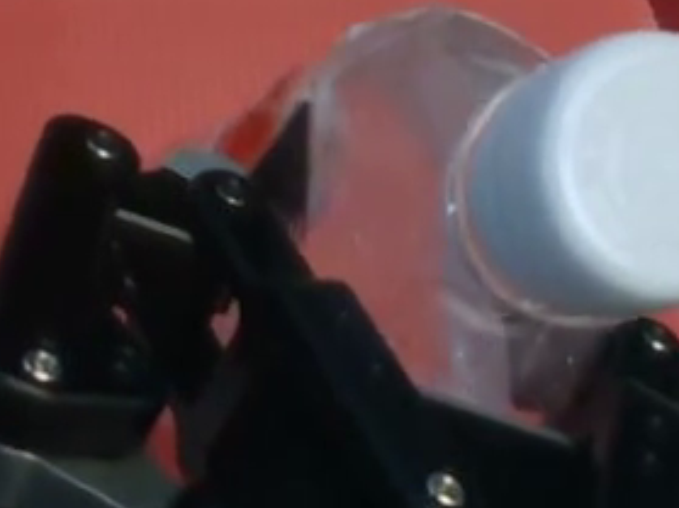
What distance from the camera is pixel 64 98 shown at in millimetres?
382

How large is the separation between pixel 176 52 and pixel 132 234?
0.219 metres

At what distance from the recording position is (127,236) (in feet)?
0.592

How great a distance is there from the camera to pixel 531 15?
0.425 m

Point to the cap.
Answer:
(616, 168)

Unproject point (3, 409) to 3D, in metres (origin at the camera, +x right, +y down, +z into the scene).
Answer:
(-0.036, 0.017, 0.158)

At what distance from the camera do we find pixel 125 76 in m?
0.388

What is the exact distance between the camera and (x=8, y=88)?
378mm

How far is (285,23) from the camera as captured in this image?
0.403m

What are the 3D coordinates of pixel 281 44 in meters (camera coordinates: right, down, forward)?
(-0.016, -0.055, 0.402)

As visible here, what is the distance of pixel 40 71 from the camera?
38.1 centimetres

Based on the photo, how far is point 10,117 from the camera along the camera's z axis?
377mm
